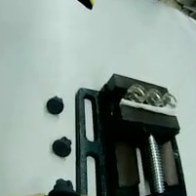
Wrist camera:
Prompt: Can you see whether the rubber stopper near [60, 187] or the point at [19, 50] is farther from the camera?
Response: The point at [19, 50].

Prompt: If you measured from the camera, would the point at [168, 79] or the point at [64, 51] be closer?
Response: The point at [64, 51].

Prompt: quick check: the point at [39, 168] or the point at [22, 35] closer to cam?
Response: The point at [39, 168].

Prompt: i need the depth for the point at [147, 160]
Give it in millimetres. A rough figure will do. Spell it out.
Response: One hundred ninety-three millimetres.

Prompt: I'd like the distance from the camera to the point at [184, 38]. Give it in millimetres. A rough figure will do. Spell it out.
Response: Five hundred thirty-one millimetres.

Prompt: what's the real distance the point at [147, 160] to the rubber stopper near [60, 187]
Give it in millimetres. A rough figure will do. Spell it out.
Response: One hundred four millimetres.

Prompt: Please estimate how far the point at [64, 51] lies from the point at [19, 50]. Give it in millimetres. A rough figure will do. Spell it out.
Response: Sixty-six millimetres.

